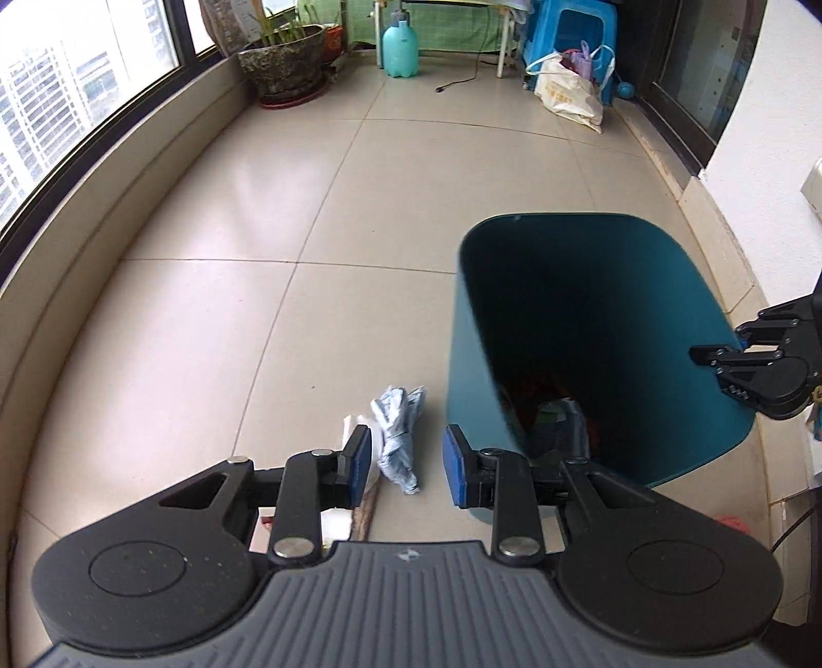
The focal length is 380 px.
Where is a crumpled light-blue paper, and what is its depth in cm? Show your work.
Location: (397, 437)
Edge pixels: (397, 387), (397, 485)
Size in the image = 485 - 387 = 98 px
Actual size: about 11.9 cm
Depth = focal length * actual size / size in the image = 380 * 11.9 / 98 = 46.1 cm
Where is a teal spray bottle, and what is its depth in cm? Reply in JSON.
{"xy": [400, 45], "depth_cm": 103.0}
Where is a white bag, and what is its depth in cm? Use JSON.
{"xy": [567, 93], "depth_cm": 91.8}
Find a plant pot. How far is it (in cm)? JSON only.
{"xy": [281, 60], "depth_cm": 88.9}
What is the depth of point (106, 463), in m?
0.439
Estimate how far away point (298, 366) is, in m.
0.539
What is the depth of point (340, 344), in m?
0.559
